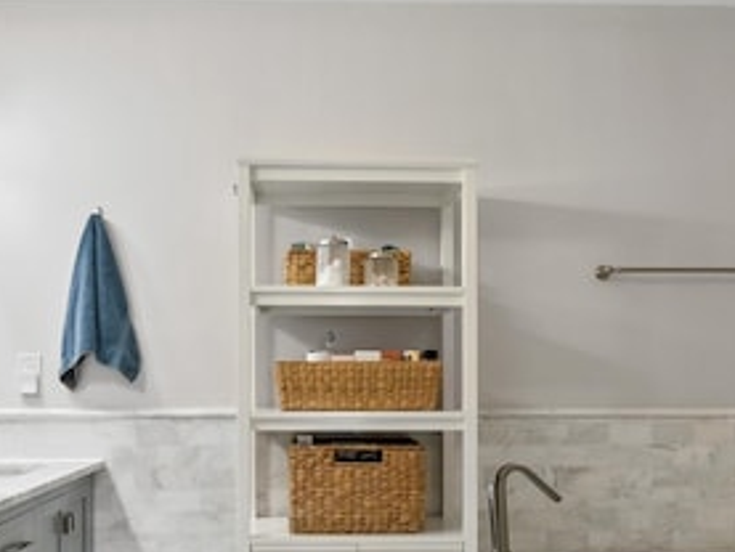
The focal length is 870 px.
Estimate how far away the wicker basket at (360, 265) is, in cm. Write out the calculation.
Endpoints: (348, 266), (412, 266)
Real size ≈ 20.3 cm
Size in the image = 412 - 348 = 64 px
Distance = focal length * real size / size in the image = 870 * 20.3 / 64 = 276.0 cm
